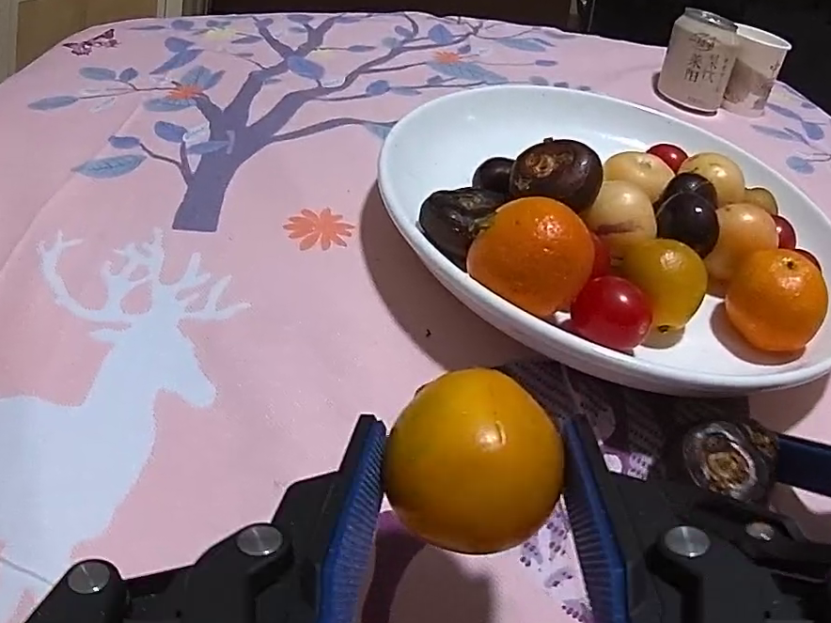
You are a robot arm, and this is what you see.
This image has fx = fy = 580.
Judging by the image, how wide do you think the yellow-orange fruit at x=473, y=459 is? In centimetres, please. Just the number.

3.6

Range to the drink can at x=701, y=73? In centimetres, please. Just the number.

47.1

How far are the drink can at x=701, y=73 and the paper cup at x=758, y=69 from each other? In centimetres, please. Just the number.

7.2

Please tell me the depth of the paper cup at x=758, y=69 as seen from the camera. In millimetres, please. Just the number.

483

